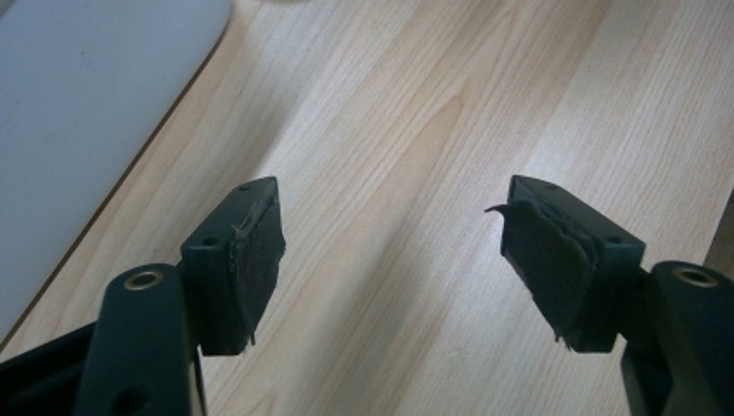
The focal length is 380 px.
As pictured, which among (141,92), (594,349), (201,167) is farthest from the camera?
(201,167)

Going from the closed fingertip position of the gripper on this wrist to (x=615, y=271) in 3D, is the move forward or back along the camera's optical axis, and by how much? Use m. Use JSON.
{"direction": "back", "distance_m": 0.051}

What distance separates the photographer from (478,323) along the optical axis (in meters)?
0.15

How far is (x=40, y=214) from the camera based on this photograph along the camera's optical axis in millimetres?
119

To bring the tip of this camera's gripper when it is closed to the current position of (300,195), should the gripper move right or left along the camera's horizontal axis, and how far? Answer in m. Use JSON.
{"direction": "left", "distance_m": 0.032}

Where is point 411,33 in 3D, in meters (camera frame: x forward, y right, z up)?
(0.169, 0.020, 0.079)

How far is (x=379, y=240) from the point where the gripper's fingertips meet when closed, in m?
0.05

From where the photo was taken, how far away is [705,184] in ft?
0.53

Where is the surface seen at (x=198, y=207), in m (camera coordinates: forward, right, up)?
(0.151, -0.068, 0.001)

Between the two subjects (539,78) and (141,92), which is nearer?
(141,92)

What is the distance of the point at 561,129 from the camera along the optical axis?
163mm

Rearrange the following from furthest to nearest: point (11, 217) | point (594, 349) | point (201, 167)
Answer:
1. point (201, 167)
2. point (11, 217)
3. point (594, 349)

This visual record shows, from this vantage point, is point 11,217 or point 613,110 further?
point 613,110

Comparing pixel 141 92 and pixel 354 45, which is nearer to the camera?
pixel 141 92

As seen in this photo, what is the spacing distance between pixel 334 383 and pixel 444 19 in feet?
0.53

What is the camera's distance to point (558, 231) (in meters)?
0.07

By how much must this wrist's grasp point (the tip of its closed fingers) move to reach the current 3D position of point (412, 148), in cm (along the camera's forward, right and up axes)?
(5.1, 1.5, 2.1)

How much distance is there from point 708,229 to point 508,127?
0.09 meters

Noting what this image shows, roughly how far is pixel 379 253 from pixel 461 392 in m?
0.06

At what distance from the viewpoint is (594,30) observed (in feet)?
0.57

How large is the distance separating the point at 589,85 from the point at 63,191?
21.1cm

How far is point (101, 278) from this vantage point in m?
0.14

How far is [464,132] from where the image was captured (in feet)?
0.53

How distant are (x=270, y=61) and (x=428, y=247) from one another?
4.13 inches

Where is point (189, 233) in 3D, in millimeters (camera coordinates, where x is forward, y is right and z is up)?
(149, -71, -10)

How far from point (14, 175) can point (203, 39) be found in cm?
8.1

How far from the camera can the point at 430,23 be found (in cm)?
17.1
